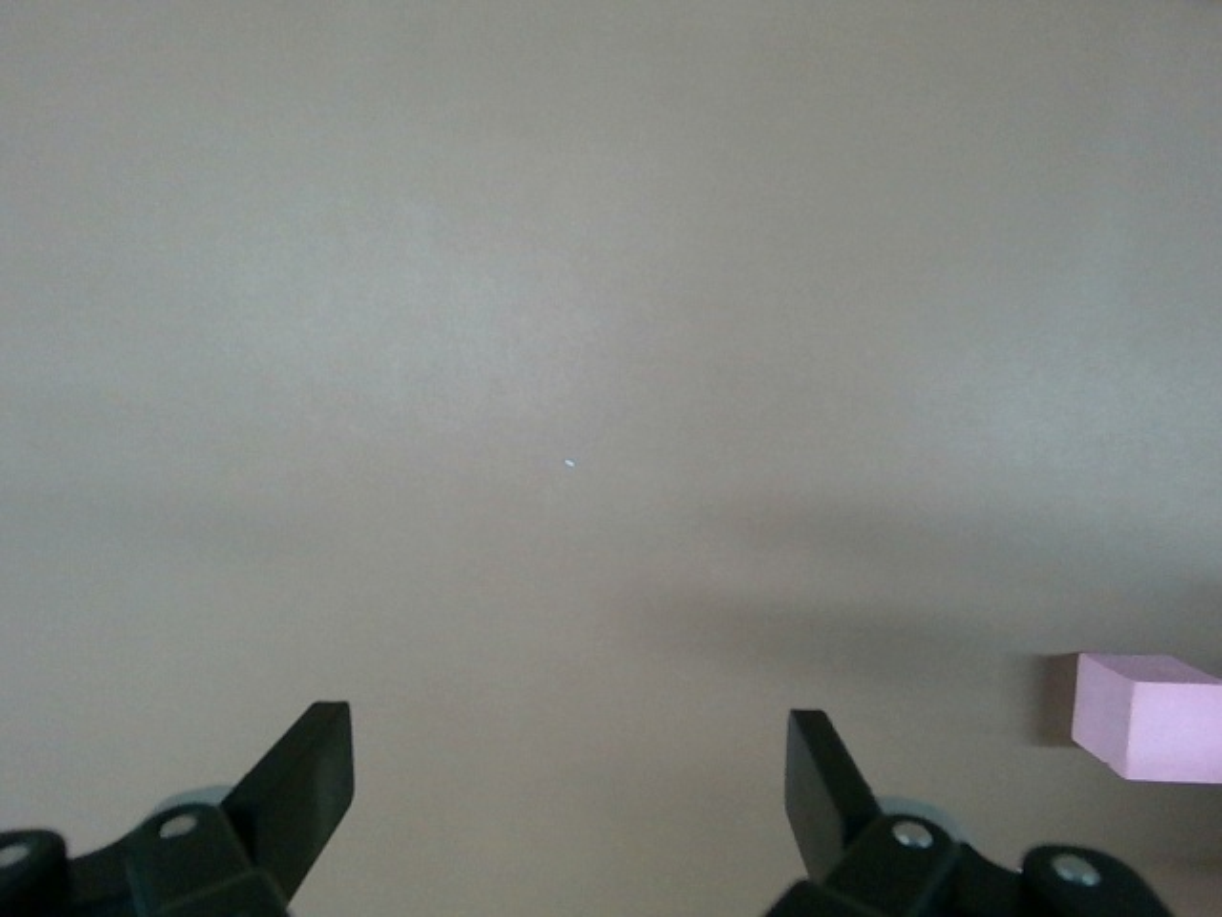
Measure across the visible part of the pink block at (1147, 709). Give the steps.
Actual size ≈ 8.1 cm
Edge pixels: (1145, 779), (1149, 655)
Size in pixels = √((1149 - 1145)² + (779 - 655)²) = 124 px
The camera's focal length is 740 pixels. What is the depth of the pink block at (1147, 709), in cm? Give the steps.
Distance = focal length × actual size / size in pixels = 740 × 8.1 / 124 = 48.3 cm
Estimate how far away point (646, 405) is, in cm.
51.4
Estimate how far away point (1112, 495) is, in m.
0.50
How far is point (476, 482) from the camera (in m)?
0.52
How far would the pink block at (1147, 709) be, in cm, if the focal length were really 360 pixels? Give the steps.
Distance = focal length × actual size / size in pixels = 360 × 8.1 / 124 = 23.5 cm
